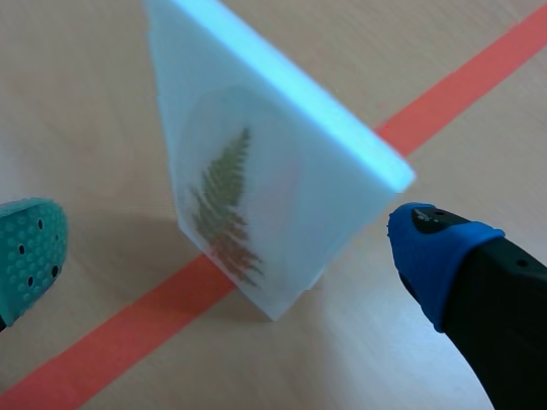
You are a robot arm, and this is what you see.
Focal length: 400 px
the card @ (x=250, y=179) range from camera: 8.8 centimetres.
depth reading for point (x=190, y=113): 8.7 centimetres.
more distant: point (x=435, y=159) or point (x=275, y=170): Point (x=435, y=159).
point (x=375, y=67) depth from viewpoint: 22.1 centimetres.
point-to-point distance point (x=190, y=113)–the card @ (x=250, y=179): 2.0 centimetres.
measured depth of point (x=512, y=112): 21.7 centimetres.
